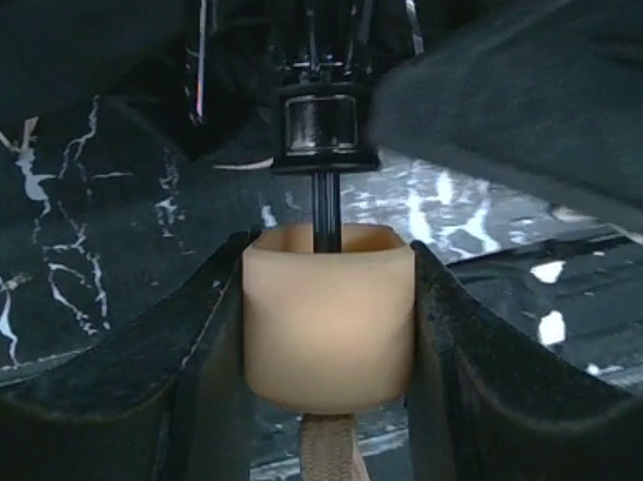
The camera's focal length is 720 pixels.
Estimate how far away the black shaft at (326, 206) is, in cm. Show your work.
Physical size ≈ 1.3 cm
Edge pixels: (326, 173), (326, 252)
Size in pixels = 252 - 173 = 79 px
Depth = focal length * physical size / size in pixels = 720 * 1.3 / 79 = 11.8 cm
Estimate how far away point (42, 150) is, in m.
0.305
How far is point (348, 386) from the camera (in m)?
0.117
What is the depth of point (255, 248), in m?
0.125
